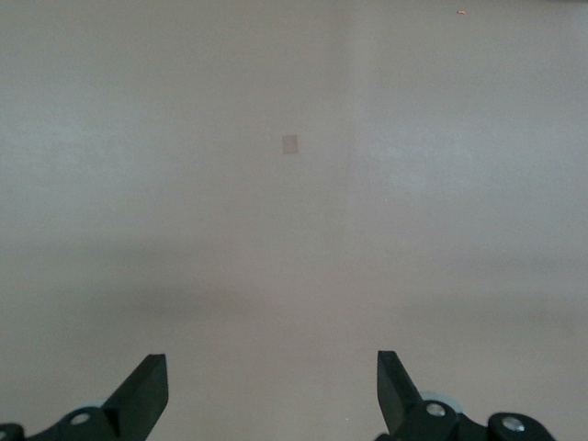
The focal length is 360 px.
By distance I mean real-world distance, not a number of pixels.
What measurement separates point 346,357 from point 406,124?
0.40 metres

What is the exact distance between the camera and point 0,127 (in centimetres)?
53.7

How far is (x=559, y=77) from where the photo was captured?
0.57 metres

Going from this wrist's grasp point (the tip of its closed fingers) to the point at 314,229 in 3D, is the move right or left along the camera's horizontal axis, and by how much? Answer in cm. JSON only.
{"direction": "right", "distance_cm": 3.9}

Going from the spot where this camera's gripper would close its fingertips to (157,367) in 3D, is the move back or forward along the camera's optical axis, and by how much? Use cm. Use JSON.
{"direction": "back", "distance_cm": 2.5}

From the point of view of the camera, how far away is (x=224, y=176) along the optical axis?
559 mm

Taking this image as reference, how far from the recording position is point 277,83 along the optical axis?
1.801ft

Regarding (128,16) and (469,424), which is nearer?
(469,424)

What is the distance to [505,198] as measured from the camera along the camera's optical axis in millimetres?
582

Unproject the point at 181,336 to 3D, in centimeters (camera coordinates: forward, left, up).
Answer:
(58.0, 18.9, -18.4)

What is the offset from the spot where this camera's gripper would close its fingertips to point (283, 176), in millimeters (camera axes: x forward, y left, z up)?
(399, 11, 137)

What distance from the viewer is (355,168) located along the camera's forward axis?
56.7cm

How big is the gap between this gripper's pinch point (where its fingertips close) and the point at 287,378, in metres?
0.47

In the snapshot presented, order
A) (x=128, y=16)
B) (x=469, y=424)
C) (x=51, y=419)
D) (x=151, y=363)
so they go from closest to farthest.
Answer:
(x=469, y=424) → (x=151, y=363) → (x=128, y=16) → (x=51, y=419)

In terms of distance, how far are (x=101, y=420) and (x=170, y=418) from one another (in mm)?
580

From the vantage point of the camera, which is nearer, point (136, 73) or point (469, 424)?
point (469, 424)

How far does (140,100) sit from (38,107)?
15.4 cm

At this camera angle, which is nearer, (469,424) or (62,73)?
(469,424)

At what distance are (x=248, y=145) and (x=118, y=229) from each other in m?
0.24

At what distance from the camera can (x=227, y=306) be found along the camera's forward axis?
1.900 feet

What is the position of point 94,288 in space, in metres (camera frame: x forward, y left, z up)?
(0.567, 0.325, -0.102)

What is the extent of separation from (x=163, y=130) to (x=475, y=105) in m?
0.49

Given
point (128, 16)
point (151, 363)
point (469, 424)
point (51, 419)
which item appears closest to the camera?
point (469, 424)

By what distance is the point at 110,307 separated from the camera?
0.57 m

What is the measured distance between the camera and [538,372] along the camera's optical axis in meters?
0.61

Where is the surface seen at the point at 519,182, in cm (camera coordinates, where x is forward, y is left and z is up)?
(58.0, -36.6, 6.9)

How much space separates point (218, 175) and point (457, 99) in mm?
399
